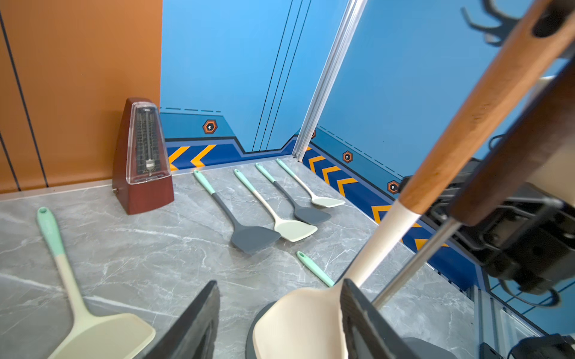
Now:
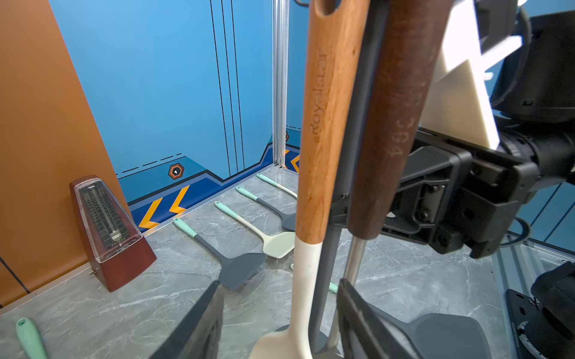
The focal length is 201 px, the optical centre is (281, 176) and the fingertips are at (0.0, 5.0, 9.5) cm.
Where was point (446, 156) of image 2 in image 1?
[540, 195]
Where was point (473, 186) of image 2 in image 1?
[550, 230]
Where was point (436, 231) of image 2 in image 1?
[497, 255]
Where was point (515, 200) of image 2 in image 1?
out of view
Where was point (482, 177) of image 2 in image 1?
[562, 226]
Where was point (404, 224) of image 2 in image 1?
[470, 239]
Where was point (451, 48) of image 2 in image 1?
out of view
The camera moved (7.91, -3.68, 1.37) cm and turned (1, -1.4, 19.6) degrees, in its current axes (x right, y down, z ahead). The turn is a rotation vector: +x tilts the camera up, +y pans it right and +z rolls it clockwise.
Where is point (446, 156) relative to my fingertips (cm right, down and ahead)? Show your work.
Match in image 1: (540, 195)
Lens distortion: small
Corrected for the turn = (540, 195) rotated by (-1, 1.4, -19.6) degrees = (544, 108)
Shift in x = 544 − 446 = 98 px
Pixels from centre = 544 − 281 = 263 px
Depth = (focal length × move right − pixels from centre × move ahead) / shift = (201 × 7.91 − 263 × 1.37) / 98 = (1589.91 − 360.31) / 98 = 1229.6 / 98 = 12.5 cm
Right of the camera = (x − centre x) × depth / focal length = (446 − 281) × 12.5 / 201 = 10.3 cm
Down from the camera = (y − centre y) × depth / focal length = (156 − 176) × 12.5 / 201 = -1.2 cm
From the fingertips = (right, down, depth) − fingertips = (10.3, -1.2, 12.5) − (0.0, 5.0, 9.5) = (10.3, -6.2, 3.0) cm
Would closing now pinch that exact spot? no
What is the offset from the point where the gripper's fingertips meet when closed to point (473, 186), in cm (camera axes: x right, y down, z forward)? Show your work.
Match in image 1: (550, 230)
Lens distortion: small
Corrected for the turn = (550, 230) rotated by (-1, 1.4, -19.6) degrees = (568, 138)
Shift in x = 568 − 473 = 95 px
Pixels from centre = 568 − 281 = 287 px
Depth = (focal length × move right − pixels from centre × move ahead) / shift = (201 × 7.91 − 287 × 1.37) / 95 = (1589.91 − 393.19) / 95 = 1196.72 / 95 = 12.6 cm
Right of the camera = (x − centre x) × depth / focal length = (473 − 281) × 12.6 / 201 = 12.0 cm
Down from the camera = (y − centre y) × depth / focal length = (186 − 176) × 12.6 / 201 = 0.6 cm
From the fingertips = (right, down, depth) − fingertips = (12.0, 0.6, 12.6) − (0.0, 5.0, 9.5) = (12.0, -4.4, 3.1) cm
Would closing now pinch that exact spot? no
